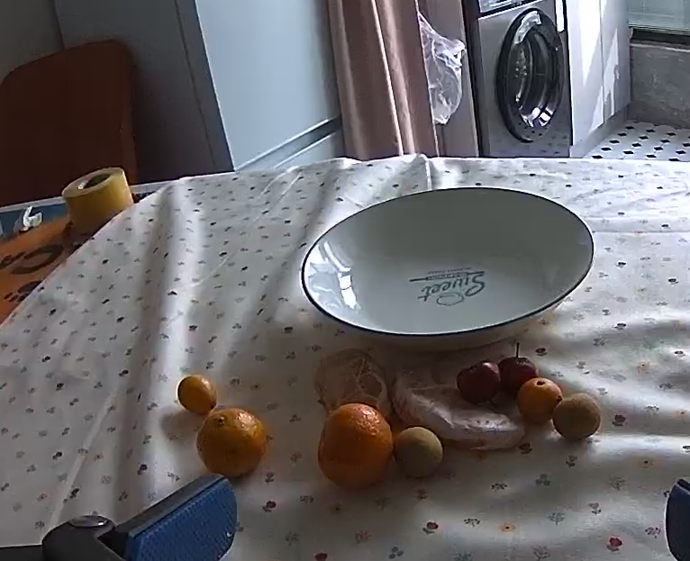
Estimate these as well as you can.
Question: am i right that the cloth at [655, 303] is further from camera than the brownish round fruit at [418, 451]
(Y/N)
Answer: Y.

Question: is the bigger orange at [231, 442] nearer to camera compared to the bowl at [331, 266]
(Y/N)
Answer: Y.

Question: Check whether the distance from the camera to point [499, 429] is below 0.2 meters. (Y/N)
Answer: N.

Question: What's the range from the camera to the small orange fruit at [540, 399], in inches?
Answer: Approximately 13.8 inches.

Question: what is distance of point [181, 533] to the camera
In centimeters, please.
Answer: 10.7 centimeters from the camera.

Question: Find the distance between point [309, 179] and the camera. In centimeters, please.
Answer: Roughly 74.5 centimeters.

